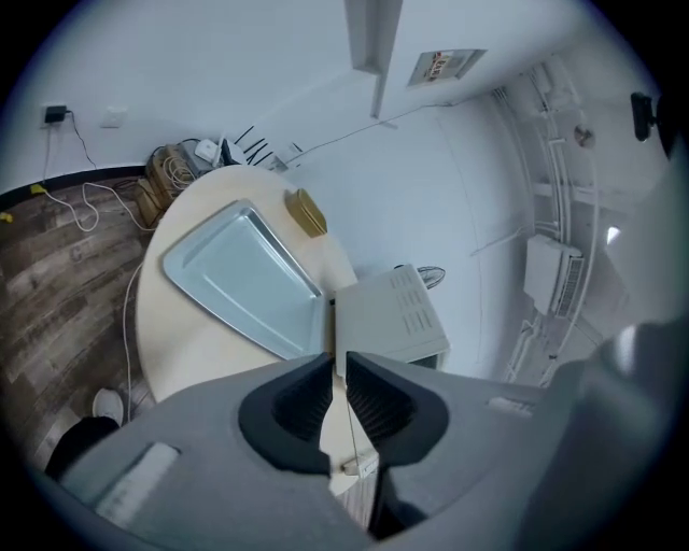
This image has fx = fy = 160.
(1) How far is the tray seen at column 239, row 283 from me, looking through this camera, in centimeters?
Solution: Looks like 22.4 cm.
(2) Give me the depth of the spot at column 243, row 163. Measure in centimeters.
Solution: It's 85.9 cm away.
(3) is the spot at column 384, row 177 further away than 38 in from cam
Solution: Yep
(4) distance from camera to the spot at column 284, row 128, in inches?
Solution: 37.2 in.
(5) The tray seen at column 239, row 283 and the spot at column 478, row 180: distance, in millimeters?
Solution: That's roughly 2333 mm.
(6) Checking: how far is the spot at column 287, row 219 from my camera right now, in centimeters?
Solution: About 44.8 cm.
